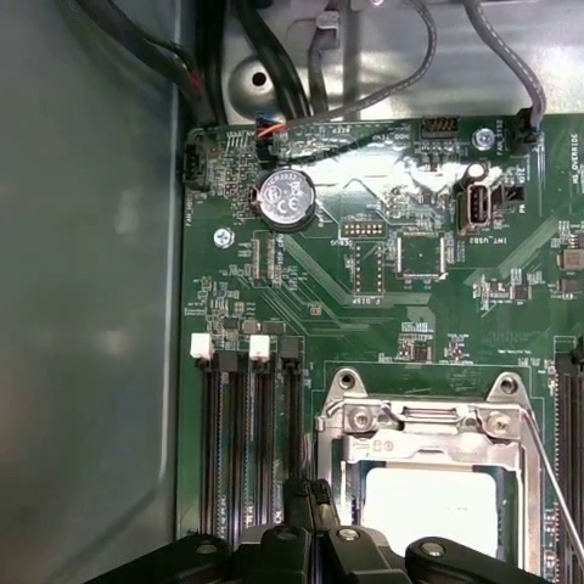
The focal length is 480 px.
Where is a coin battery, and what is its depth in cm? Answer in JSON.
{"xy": [284, 198], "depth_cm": 17.6}
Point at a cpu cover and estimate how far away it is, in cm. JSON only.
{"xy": [419, 424], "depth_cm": 16.5}
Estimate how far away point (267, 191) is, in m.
0.177
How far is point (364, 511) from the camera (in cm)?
16.4
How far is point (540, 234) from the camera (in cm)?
16.8
